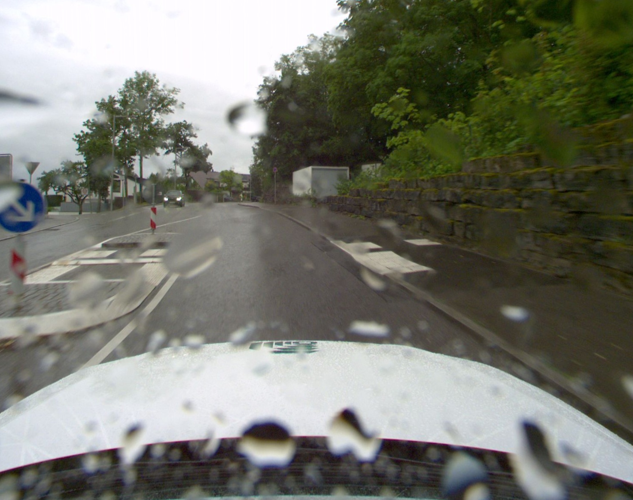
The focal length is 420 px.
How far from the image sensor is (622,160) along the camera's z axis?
6.12 metres

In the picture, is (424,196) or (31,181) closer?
(31,181)

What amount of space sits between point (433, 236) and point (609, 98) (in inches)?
176

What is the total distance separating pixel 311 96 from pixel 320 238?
90.1 ft

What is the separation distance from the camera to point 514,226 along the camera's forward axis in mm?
7968

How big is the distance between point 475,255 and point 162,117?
4196 cm

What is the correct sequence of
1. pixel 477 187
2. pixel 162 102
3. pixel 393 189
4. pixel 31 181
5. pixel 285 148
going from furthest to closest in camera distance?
pixel 162 102 → pixel 285 148 → pixel 393 189 → pixel 477 187 → pixel 31 181

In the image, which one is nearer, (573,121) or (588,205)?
(588,205)

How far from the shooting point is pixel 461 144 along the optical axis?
11.3 meters

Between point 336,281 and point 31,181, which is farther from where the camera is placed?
point 336,281

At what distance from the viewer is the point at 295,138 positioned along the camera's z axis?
3496 centimetres

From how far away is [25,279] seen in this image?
15.2 feet

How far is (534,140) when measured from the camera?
8.15m

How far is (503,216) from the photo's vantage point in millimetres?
8350

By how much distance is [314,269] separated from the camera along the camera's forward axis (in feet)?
23.9

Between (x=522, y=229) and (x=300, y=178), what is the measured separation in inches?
1073

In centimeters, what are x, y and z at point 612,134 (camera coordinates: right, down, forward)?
(433, -172, 641)

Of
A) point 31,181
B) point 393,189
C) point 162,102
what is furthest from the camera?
point 162,102

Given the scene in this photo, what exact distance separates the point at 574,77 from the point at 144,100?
146 feet

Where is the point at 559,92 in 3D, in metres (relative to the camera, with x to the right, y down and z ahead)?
(4.59, -2.99, 8.05)

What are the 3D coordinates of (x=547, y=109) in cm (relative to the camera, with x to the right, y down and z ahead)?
(508, -312, 944)

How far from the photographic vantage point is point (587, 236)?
6.51 meters

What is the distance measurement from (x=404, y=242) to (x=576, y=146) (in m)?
3.80
